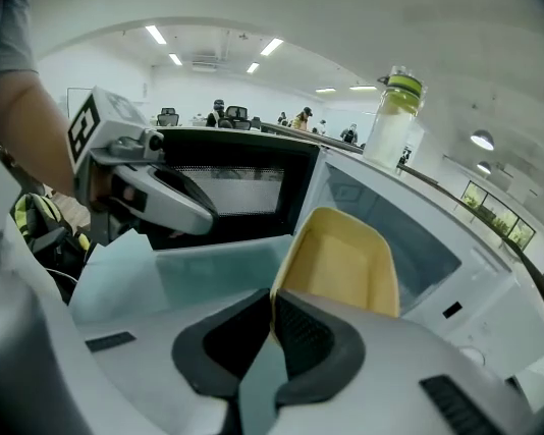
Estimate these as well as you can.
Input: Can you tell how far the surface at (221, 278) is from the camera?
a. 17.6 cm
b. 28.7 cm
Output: b
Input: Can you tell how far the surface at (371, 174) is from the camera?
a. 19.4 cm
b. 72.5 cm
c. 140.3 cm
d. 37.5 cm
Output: a
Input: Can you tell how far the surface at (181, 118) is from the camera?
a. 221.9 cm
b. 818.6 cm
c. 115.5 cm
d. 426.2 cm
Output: d
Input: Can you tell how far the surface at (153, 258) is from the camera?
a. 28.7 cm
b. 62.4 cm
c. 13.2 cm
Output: a
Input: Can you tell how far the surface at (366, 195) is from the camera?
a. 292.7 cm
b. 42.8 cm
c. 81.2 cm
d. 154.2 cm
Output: b
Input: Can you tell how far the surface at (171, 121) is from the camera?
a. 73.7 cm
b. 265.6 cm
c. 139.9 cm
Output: b
